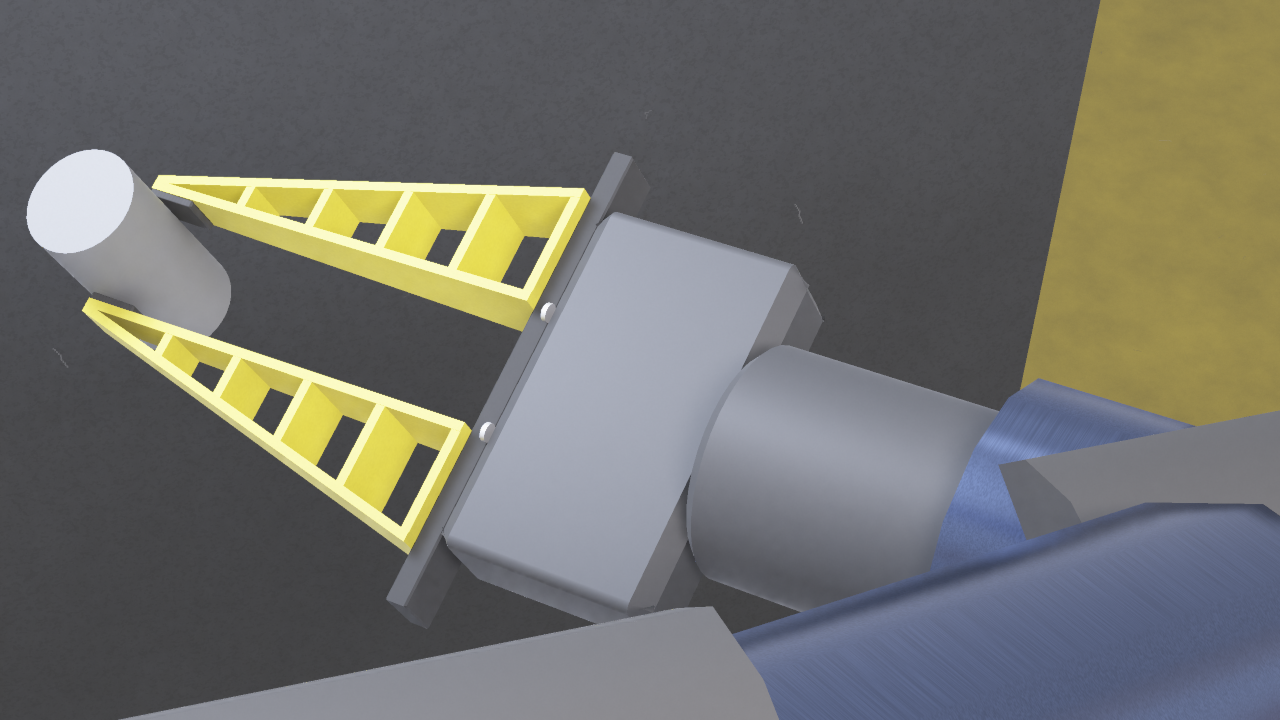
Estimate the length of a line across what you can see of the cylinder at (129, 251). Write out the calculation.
True size ≈ 3.0 cm
Edge pixels: (90, 291), (170, 211)
Apparent size = √((170 - 90)² + (291 - 211)²) = 113 px
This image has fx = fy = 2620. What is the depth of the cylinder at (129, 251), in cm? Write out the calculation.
Depth = focal length × true size / apparent size = 2620 × 3.0 / 113 = 69.6 cm
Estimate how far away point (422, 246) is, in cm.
68.6
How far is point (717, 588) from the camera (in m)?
1.37
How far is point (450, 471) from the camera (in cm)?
63.8
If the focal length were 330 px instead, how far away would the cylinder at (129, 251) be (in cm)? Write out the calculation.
Depth = focal length × true size / apparent size = 330 × 3.0 / 113 = 8.8 cm
